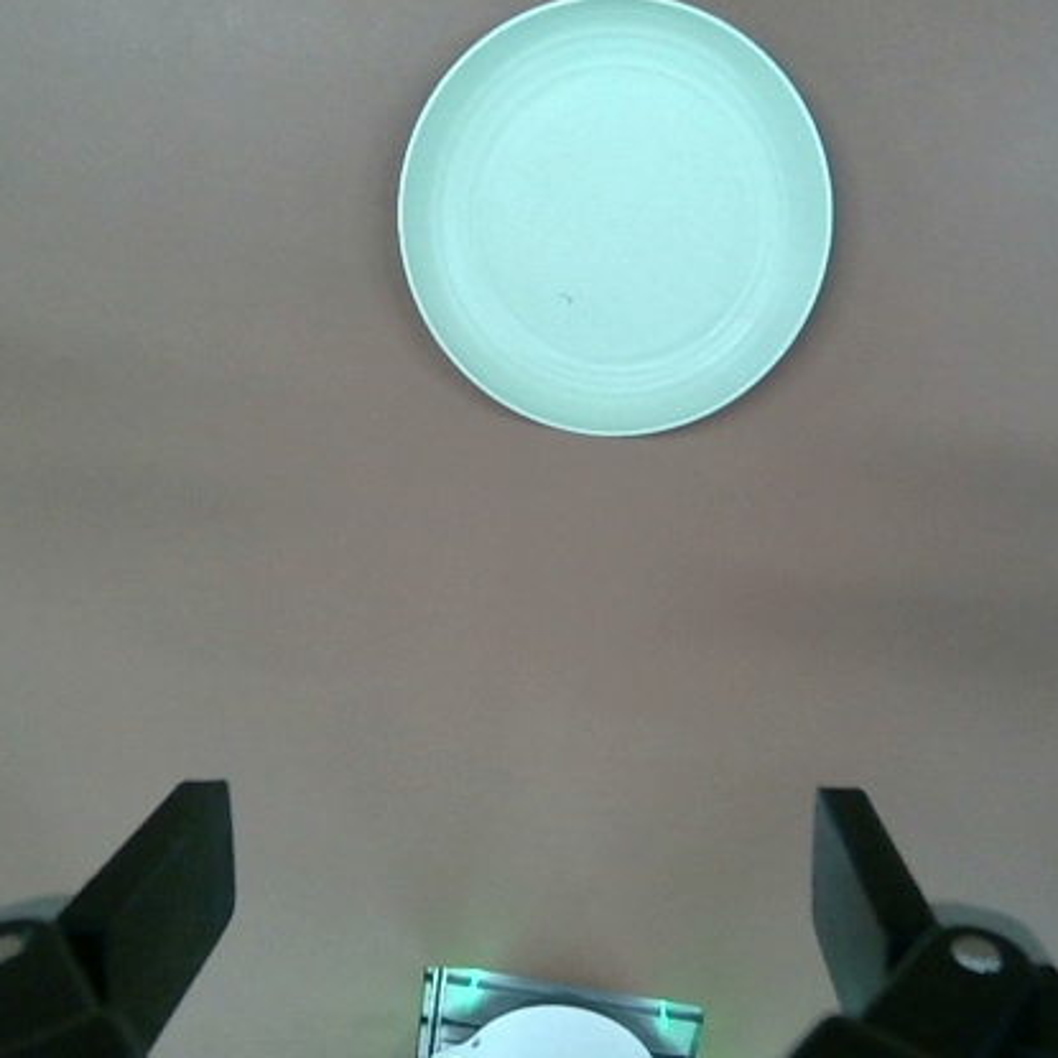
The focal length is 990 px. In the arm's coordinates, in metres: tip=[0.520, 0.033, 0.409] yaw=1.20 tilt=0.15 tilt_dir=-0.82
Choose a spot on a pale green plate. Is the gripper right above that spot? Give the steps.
Pale green plate: at (618, 179)
Where the gripper would land: (617, 377)
Offset right in the picture ≈ 0.001 m
Offset up in the picture ≈ 0.107 m
Picture right, in the arm's axes = (cos(yaw), sin(yaw)) = (cos(1.20), sin(1.20)) = (0.362, 0.932)
Picture up, in the arm's axes = (-sin(yaw), cos(yaw)) = (-0.932, 0.362)
Move = offset right × picture right + offset up × picture up = 0.001 × (0.362, 0.932) + 0.107 × (-0.932, 0.362) = (-0.099, 0.040) m
Target = tip + move = (0.520, 0.033) + (-0.099, 0.040) = (0.421, 0.073) m
Length of the move = √((-0.099)² + 0.040²) = 0.107 m
Lined up (within 0.02 m)? 0.107 ≥ 0.02, so no
